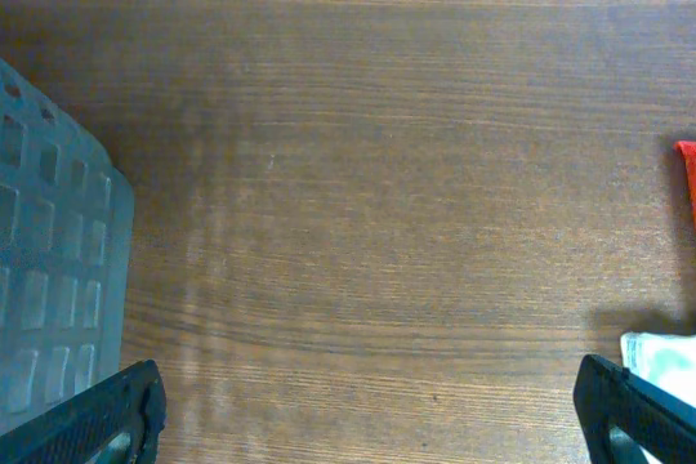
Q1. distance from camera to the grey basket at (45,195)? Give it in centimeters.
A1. 21.5 cm

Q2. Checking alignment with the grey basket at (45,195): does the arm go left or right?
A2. left

